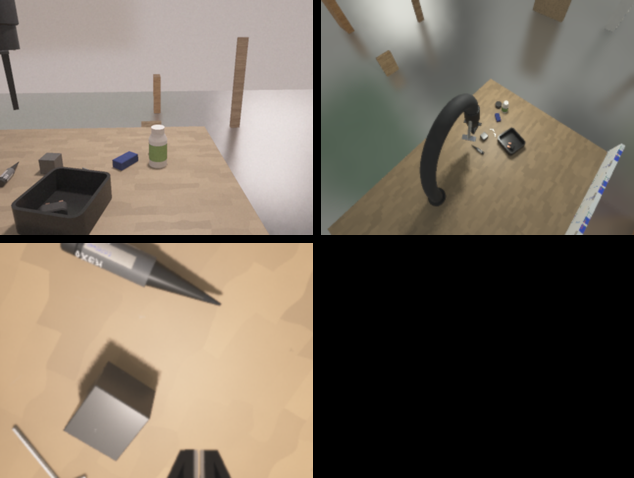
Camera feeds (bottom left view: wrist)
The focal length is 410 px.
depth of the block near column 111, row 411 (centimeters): 23.3
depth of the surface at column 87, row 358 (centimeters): 26.1
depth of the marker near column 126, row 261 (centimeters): 21.8
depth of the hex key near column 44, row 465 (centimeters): 29.1
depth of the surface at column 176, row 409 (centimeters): 26.9
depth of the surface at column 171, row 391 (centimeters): 26.4
